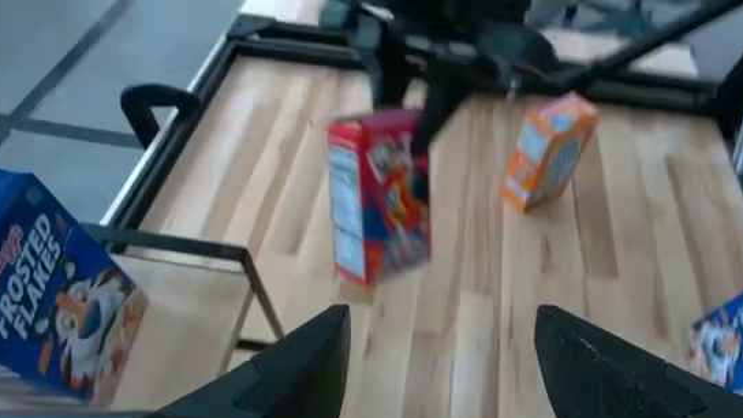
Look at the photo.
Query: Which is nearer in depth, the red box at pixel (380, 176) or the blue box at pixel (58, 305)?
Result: The blue box.
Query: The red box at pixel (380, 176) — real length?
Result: Around 124 mm.
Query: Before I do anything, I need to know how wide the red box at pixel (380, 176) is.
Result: Around 76 mm.
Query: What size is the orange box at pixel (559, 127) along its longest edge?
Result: Around 138 mm.
